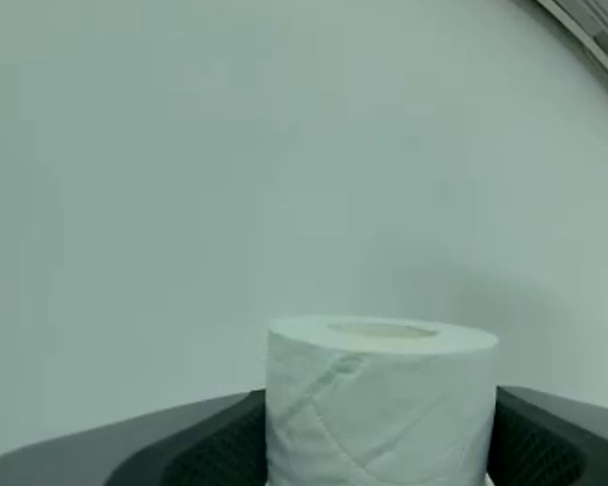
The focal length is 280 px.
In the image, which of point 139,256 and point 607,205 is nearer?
point 139,256

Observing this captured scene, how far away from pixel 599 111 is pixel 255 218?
1406 mm

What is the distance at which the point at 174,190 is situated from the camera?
32.8 centimetres

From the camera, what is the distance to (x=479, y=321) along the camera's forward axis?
0.363 metres

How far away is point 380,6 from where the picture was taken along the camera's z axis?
0.479 metres

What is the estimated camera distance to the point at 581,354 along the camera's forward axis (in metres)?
0.397

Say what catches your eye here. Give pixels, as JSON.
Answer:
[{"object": "white toilet paper roll", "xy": [382, 477]}]

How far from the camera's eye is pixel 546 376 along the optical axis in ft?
1.201

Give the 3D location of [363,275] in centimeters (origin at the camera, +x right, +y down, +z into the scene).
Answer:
(7.5, 4.1, 34.7)

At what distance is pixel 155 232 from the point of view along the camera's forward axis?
314 mm

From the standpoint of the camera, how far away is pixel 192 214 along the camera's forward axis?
0.326m

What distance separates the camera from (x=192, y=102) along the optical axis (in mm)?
354

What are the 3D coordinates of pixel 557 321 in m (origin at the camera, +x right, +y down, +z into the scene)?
(0.503, 0.157, 0.398)

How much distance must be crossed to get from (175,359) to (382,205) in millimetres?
318

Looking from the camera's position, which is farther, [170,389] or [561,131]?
[561,131]

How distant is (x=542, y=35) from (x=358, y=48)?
3.195ft

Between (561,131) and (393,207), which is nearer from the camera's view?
(393,207)

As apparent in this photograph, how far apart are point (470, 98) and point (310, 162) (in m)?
0.390
